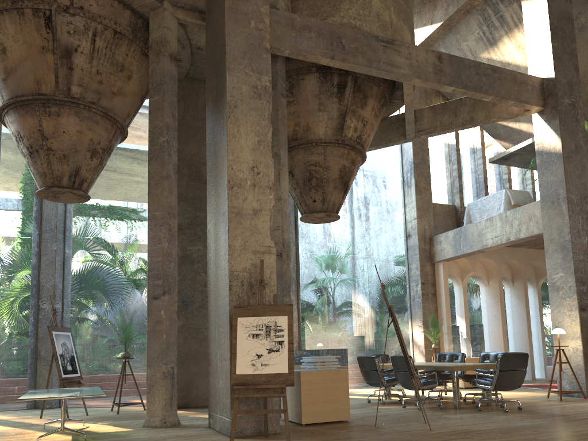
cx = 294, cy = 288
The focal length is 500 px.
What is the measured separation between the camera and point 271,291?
6353 mm

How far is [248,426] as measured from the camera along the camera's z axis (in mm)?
6015

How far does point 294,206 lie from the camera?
13016 mm

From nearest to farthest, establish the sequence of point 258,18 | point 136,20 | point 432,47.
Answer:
1. point 258,18
2. point 136,20
3. point 432,47

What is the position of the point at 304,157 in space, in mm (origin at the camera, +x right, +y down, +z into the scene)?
(202, -2495, 9601)

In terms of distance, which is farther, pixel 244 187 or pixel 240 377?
pixel 244 187

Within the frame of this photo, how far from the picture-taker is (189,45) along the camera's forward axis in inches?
347

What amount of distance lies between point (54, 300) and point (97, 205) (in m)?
36.1

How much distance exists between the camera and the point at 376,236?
189 ft

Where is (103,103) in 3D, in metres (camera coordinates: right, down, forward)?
(-3.02, -2.95, 8.01)

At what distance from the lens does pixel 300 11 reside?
8.59m

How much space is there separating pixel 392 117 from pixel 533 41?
3.16m

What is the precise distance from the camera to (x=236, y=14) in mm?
6653

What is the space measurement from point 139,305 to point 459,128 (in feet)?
117

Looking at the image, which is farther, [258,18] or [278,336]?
[258,18]

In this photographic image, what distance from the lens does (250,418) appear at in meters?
6.04

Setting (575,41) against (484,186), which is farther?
(484,186)

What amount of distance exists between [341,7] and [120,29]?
366cm

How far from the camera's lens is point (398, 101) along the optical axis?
1100 cm

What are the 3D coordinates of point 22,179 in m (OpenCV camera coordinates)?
(-22.26, -8.95, 41.32)

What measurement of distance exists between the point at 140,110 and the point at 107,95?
36942 millimetres

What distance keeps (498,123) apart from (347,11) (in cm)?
718

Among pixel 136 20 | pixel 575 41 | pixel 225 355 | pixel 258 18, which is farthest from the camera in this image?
pixel 575 41
